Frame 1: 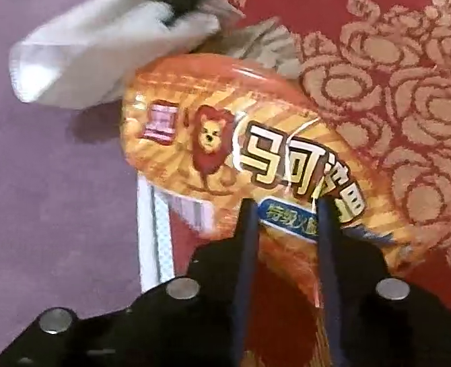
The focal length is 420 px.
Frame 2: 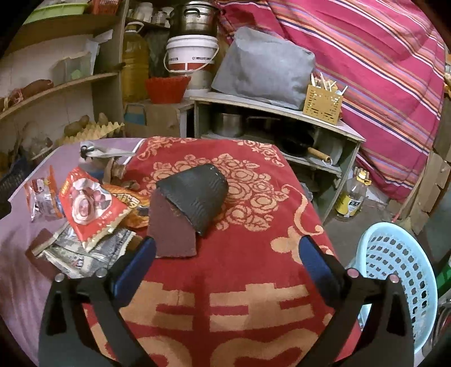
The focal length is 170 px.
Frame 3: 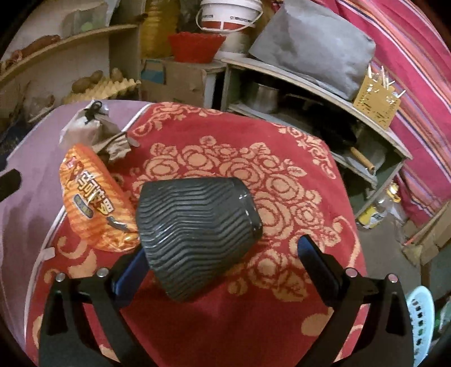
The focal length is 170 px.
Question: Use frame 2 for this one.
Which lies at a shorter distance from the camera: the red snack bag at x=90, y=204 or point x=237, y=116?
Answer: the red snack bag at x=90, y=204

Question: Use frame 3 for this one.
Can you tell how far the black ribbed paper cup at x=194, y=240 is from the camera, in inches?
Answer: 3.7 inches

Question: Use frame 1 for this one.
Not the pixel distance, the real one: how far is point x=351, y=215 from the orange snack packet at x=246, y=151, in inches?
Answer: 1.5 inches

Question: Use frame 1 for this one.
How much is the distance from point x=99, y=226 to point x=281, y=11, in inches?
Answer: 6.3 inches

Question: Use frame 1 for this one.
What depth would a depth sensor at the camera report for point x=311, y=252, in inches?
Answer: 4.9 inches

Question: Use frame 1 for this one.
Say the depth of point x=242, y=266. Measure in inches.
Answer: 3.6 inches

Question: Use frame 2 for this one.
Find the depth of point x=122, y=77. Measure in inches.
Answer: 22.9 inches

